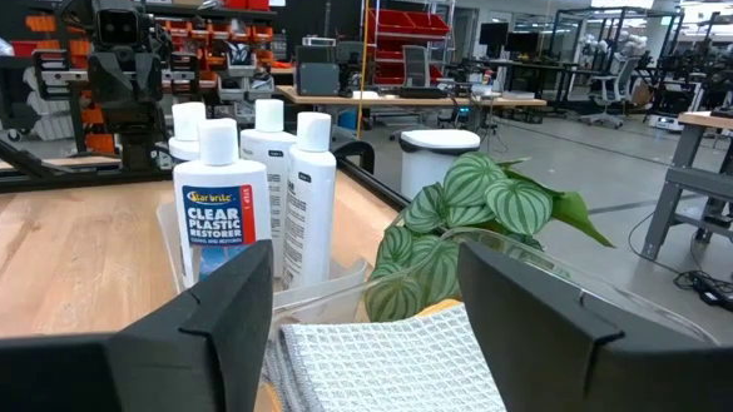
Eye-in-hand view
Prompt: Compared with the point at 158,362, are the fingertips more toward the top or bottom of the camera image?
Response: Top

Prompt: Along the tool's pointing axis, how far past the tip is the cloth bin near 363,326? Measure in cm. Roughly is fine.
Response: 10 cm

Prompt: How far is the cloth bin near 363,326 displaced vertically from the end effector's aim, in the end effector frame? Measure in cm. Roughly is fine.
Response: Down by 10 cm

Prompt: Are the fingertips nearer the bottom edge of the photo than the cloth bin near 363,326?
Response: No

